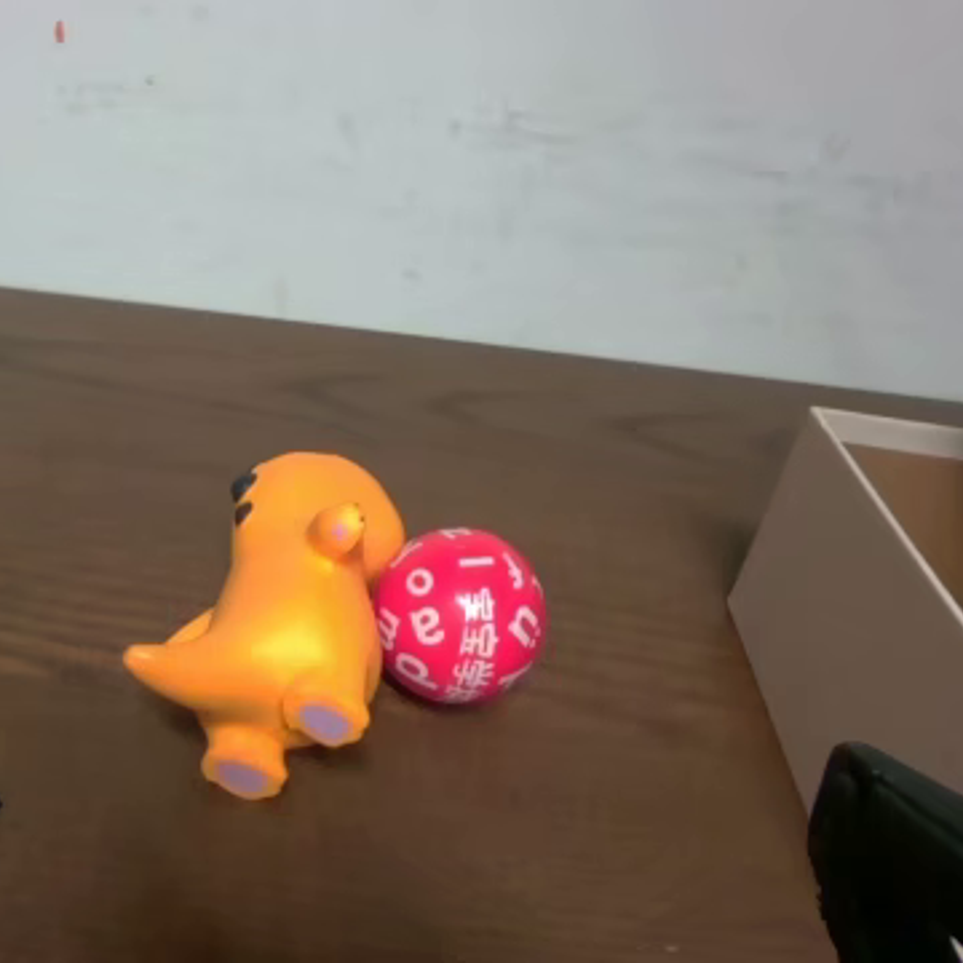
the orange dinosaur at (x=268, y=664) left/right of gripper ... Left
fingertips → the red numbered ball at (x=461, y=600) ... 19.8 centimeters
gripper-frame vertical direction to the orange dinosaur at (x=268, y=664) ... Down
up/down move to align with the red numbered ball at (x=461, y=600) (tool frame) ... Down 9.1 centimeters
